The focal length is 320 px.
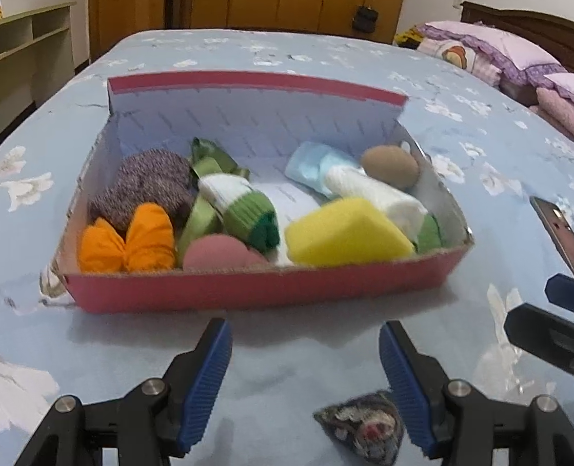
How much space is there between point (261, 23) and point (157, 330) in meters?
2.907

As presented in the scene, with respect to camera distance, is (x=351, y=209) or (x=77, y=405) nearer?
(x=77, y=405)

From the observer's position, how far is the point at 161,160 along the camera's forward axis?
226 millimetres

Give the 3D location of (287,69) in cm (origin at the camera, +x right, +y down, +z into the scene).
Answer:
(-0.3, -34.8, 60.6)

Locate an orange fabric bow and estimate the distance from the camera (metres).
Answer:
(131, 241), 0.182 metres

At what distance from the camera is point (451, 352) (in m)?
0.185

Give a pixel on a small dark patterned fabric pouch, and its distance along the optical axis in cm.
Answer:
[365,430], 12.5 cm

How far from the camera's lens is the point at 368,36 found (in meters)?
2.560

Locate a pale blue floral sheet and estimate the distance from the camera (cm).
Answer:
(295, 53), 78.2 cm

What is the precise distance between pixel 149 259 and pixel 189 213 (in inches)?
1.90

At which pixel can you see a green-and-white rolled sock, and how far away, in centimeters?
(244, 206), 19.0 centimeters

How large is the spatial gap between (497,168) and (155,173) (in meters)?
0.474

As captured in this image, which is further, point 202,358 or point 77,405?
point 202,358

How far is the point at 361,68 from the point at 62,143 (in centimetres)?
73.1

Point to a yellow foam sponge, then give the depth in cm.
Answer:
(347, 232), 16.1 cm

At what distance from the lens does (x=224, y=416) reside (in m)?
0.145

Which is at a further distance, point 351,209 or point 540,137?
point 540,137

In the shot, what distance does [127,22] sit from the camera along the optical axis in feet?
7.547

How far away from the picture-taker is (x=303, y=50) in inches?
33.26

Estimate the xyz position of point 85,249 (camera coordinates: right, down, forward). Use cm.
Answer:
(-13.0, 1.0, 17.3)

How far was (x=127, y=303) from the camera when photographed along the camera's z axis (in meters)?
0.171

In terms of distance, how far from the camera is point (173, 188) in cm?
21.3
